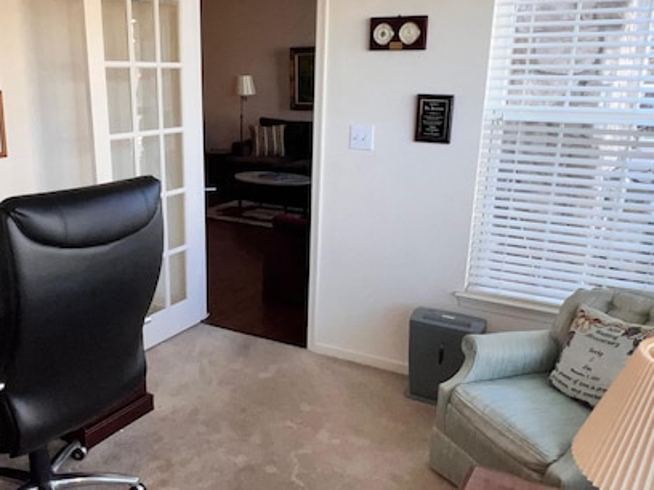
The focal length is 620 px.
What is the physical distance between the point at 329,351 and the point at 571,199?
1.45 meters

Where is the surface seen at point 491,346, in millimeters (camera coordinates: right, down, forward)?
(612, 386, 2407)

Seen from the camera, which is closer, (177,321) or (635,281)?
(635,281)

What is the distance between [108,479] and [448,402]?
4.15 feet

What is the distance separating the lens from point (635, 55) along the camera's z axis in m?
2.59

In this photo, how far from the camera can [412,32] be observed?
286 centimetres

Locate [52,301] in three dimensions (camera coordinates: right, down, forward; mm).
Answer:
(-723, 150, 1561)

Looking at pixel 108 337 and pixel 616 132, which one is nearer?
pixel 108 337

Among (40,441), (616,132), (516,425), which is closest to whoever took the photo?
(40,441)

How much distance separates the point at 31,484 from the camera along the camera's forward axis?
2029 mm

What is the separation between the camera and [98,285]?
1.66m

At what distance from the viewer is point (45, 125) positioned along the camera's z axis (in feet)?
9.67

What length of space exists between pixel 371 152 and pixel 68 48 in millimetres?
1591

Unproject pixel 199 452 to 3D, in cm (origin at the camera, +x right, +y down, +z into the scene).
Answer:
(-52, 85, 247)

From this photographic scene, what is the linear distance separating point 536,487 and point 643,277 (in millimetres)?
1552

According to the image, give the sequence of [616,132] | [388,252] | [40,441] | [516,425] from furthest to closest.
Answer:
1. [388,252]
2. [616,132]
3. [516,425]
4. [40,441]

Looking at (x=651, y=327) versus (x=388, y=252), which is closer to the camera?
(x=651, y=327)

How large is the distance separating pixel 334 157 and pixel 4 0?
1.69m

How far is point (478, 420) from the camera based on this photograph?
7.14 ft

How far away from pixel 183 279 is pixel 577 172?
2.16 m

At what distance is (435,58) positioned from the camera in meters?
2.87

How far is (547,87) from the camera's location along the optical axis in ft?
9.00

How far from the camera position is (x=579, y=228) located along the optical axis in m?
2.82
